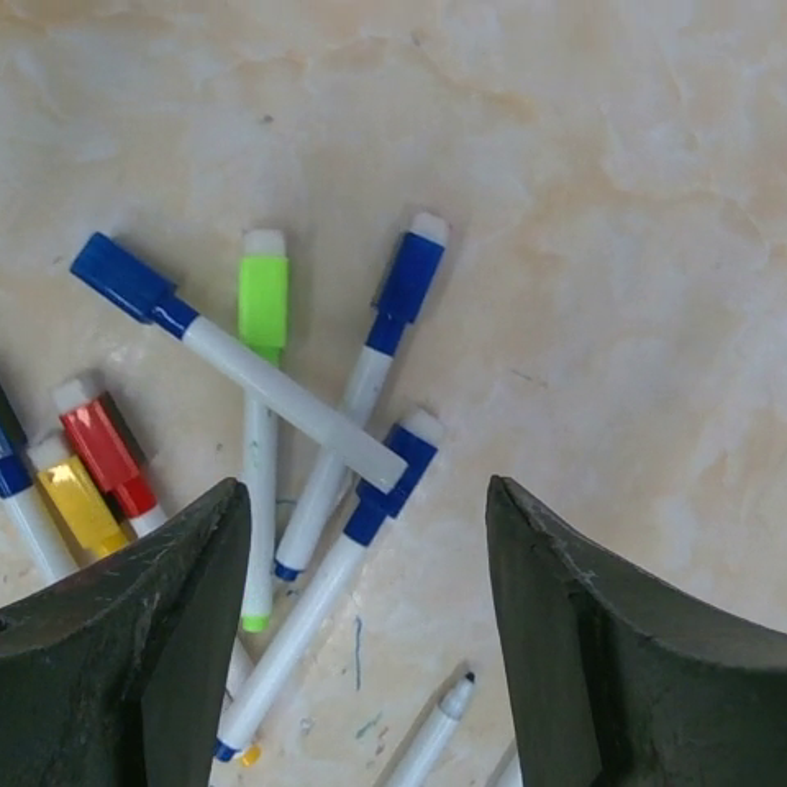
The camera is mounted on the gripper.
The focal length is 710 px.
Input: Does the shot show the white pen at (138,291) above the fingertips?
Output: yes
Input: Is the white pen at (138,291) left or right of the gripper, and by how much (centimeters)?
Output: left 5.9 cm
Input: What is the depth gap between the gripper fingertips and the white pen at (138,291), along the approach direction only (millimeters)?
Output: approx. 55 mm
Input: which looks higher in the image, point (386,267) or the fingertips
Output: point (386,267)
